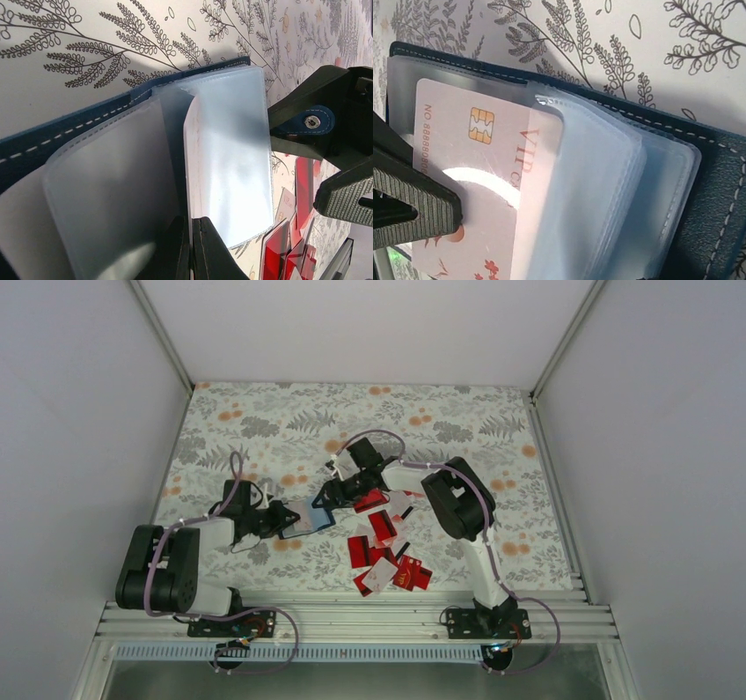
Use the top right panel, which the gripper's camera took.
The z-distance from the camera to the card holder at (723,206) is 3.3in.
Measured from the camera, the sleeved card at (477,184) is 5.2in away.
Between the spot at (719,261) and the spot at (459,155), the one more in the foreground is the spot at (719,261).
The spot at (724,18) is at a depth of 3.4in.
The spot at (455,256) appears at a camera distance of 5.7in.
